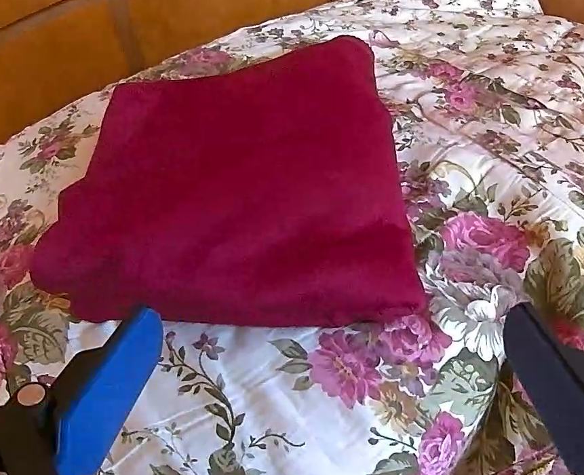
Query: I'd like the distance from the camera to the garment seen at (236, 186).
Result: About 22.2 centimeters.
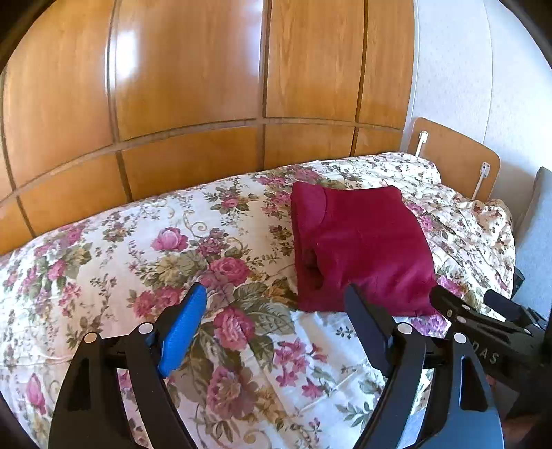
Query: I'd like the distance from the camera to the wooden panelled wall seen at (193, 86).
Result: About 39.6 centimeters.
